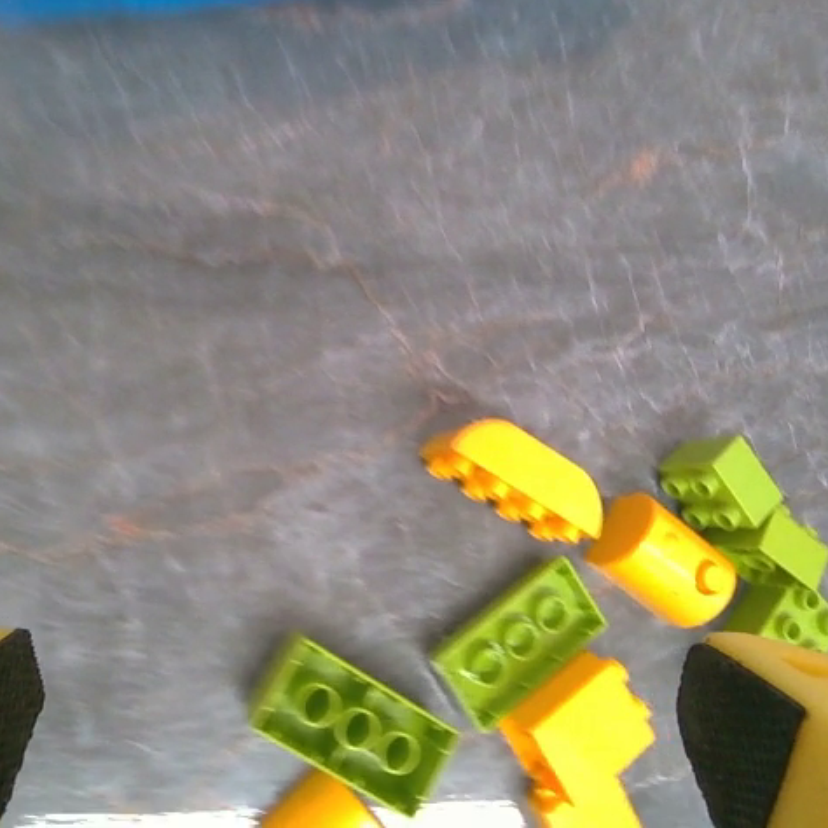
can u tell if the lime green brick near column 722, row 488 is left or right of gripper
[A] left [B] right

B

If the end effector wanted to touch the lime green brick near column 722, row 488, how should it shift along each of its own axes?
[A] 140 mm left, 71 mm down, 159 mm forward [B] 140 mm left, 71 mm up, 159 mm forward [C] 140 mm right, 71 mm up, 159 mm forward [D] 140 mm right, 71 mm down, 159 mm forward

D

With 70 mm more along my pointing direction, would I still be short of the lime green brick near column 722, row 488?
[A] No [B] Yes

B

